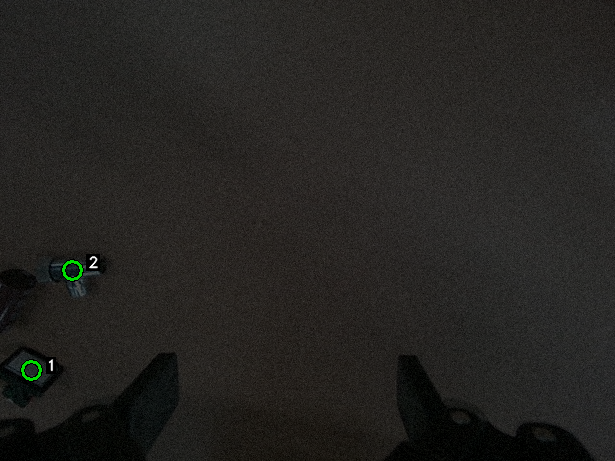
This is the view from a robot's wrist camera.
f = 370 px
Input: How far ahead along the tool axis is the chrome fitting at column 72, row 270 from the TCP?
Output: 0.186 metres
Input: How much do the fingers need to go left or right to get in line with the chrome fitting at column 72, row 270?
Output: left 0.214 metres
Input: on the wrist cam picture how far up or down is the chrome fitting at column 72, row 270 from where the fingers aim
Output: up 0.011 metres
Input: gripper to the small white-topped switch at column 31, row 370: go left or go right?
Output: left
